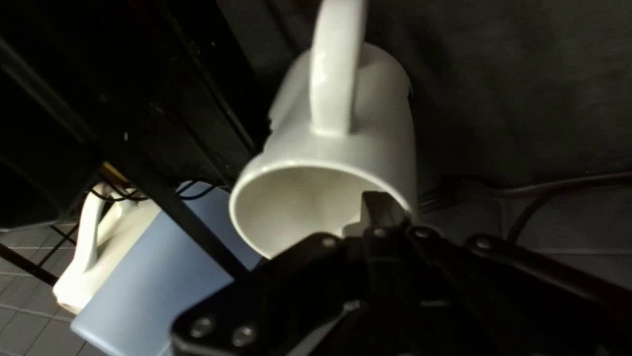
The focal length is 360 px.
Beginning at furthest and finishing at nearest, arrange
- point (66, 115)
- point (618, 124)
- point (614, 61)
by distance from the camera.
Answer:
1. point (618, 124)
2. point (614, 61)
3. point (66, 115)

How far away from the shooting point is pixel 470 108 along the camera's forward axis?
0.22 metres

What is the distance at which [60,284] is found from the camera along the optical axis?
0.28 m

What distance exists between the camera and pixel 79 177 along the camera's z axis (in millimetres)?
134

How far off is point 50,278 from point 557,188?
0.48m

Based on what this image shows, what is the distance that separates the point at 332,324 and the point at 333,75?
8.1 cm

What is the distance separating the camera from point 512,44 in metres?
0.19

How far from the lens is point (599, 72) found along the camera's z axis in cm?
18.6

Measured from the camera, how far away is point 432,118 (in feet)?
0.77

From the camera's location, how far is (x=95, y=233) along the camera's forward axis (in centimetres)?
27.7

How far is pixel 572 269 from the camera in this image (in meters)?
0.11

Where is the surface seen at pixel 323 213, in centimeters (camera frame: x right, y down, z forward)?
(0.4, 2.1, 20.8)

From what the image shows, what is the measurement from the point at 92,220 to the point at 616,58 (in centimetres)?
34.8

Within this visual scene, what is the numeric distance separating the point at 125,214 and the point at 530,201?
316mm

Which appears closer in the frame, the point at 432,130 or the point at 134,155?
the point at 134,155

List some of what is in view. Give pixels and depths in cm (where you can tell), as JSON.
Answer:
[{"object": "white mug", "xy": [383, 113]}, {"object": "light blue cup", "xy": [162, 277], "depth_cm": 24.1}, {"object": "cream mug", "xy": [105, 242], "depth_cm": 28.9}]

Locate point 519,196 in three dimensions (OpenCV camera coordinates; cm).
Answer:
(14.3, 1.3, 25.5)

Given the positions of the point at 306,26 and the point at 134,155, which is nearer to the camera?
the point at 134,155
